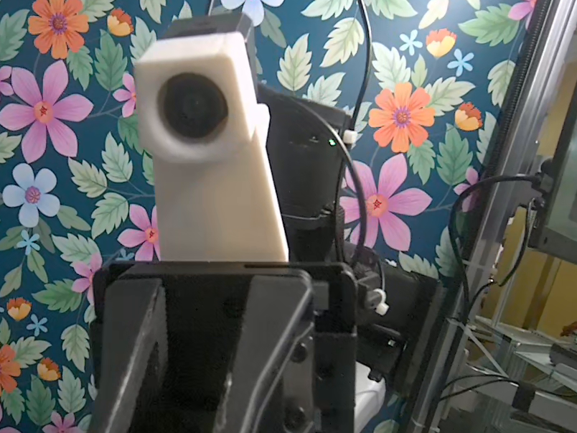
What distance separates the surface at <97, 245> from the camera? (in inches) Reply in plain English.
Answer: The z-distance from the camera to the surface at <97, 245> is 27.0 inches.
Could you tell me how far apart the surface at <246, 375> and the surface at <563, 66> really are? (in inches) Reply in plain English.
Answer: The 3D distance between the surface at <246, 375> and the surface at <563, 66> comes to 28.4 inches.
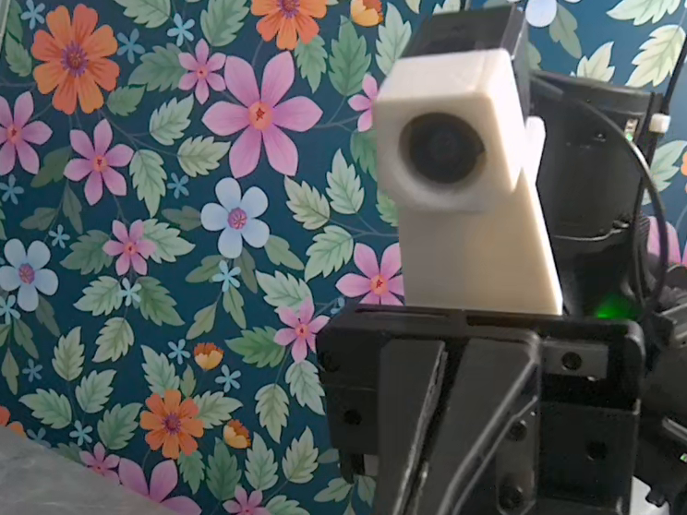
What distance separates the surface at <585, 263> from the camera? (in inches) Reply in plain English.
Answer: The z-distance from the camera to the surface at <585, 263> is 9.9 inches.
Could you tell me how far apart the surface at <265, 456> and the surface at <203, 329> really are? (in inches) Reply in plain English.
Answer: The 3D distance between the surface at <265, 456> and the surface at <203, 329> comes to 6.7 inches.
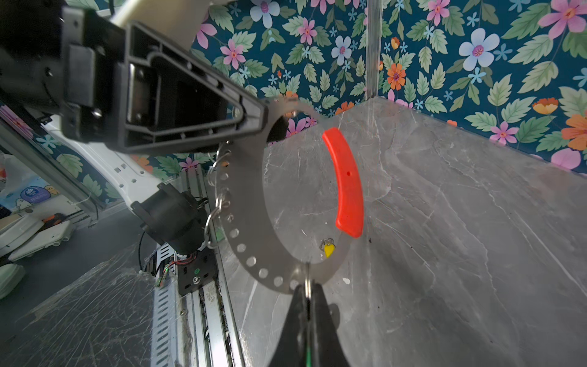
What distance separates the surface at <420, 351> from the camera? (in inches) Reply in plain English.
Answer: The z-distance from the camera to the surface at <420, 351> is 10.9 inches.
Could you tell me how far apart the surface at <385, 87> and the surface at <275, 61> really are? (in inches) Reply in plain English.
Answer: The 3D distance between the surface at <385, 87> and the surface at <275, 61> comes to 17.6 inches.
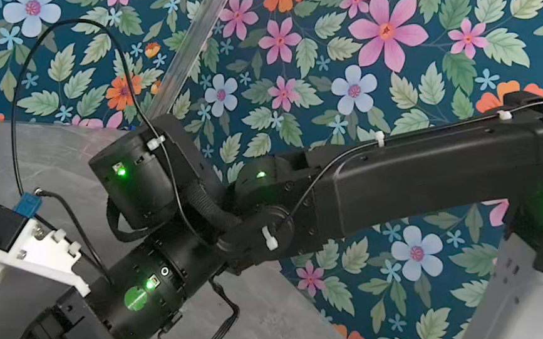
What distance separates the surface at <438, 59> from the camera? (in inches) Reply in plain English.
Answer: The z-distance from the camera to the surface at <438, 59> is 28.3 inches.
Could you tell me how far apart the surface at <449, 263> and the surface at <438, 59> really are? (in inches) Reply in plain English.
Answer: The 3D distance between the surface at <449, 263> and the surface at <438, 59> comes to 12.9 inches.
